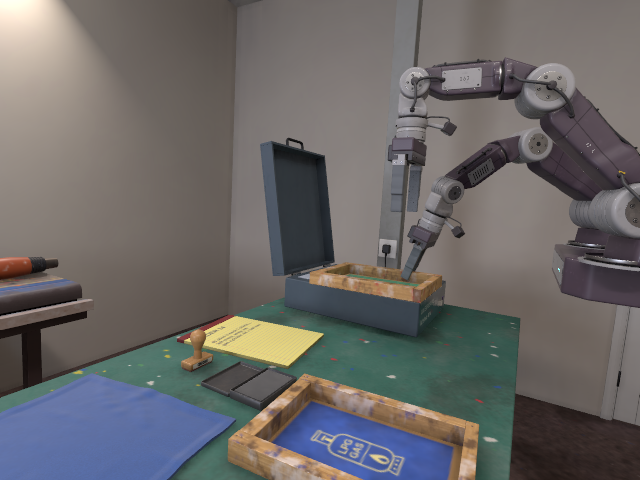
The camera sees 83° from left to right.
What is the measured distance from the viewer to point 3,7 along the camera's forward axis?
1845 mm

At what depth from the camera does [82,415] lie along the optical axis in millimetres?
565

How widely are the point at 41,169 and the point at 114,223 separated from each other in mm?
526

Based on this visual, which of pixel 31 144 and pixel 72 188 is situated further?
pixel 72 188

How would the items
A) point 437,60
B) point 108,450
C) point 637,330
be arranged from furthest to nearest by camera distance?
point 437,60 > point 637,330 > point 108,450

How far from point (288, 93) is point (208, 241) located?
4.712ft

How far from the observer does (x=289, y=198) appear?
131.9cm

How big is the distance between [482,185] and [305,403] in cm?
210.4

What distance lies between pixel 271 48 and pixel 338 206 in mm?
1475

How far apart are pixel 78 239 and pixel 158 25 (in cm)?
159.4

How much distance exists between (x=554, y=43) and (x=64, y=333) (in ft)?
11.167

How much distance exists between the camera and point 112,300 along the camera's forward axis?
250.4 cm

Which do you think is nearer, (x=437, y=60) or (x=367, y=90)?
(x=437, y=60)

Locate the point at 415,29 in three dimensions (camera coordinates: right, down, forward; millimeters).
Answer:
(409, -901, 1558)

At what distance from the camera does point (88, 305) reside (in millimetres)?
1108

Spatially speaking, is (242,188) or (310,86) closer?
(310,86)

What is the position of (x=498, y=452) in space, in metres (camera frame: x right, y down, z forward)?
(0.265, 0.316, 0.541)

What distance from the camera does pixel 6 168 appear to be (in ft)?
6.312

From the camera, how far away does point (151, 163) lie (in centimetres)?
265.1

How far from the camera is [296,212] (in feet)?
4.437

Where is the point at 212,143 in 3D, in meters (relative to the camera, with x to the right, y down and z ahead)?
(-0.925, -0.830, 3.130)

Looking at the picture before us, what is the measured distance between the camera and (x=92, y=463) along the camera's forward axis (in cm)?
46.9

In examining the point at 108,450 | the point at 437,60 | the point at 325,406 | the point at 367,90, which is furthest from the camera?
the point at 367,90
